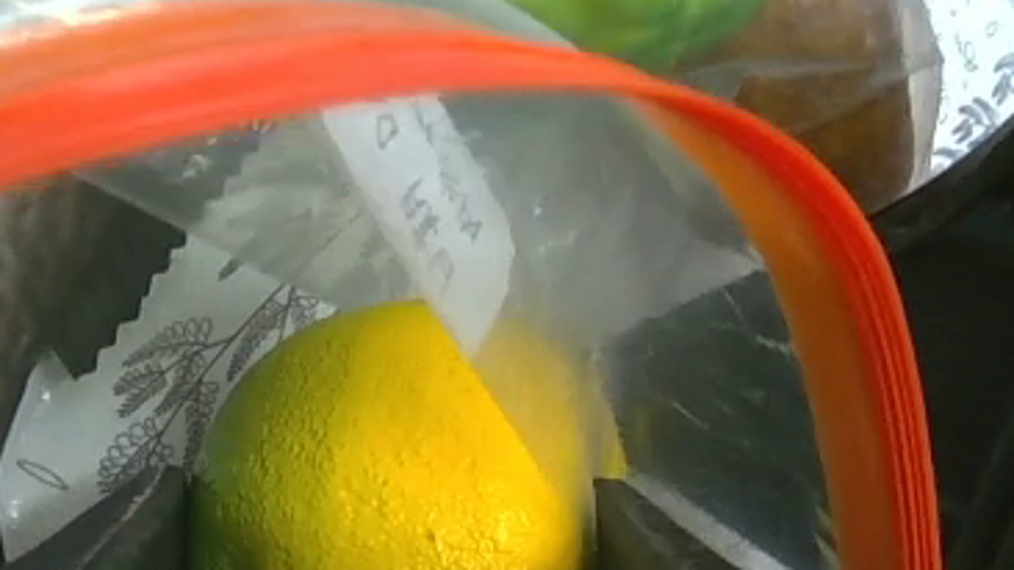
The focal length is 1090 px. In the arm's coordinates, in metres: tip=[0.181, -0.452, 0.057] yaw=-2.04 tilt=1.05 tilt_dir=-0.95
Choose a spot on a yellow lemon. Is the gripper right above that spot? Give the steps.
Yellow lemon: pixel (394, 563)
Spot straight below the gripper: (383, 503)
Gap right in the picture ≈ -0.014 m
Gap up in the picture ≈ -0.004 m
Picture right, in the arm's axes = (cos(yaw), sin(yaw)) = (cos(-2.04), sin(-2.04)) = (-0.452, -0.892)
Picture up, in the arm's axes = (-sin(yaw), cos(yaw)) = (0.892, -0.452)
Move = gap right × picture right + gap up × picture up = -0.014 × (-0.452, -0.892) + (-0.004) × (0.892, -0.452) = (0.003, 0.014) m
Target = tip + move = (0.181, -0.452) + (0.003, 0.014) = (0.184, -0.438) m
Length of the move = √(0.003² + 0.014²) = 0.014 m
Lined up (within 0.02 m)? 0.014 < 0.02, so yes
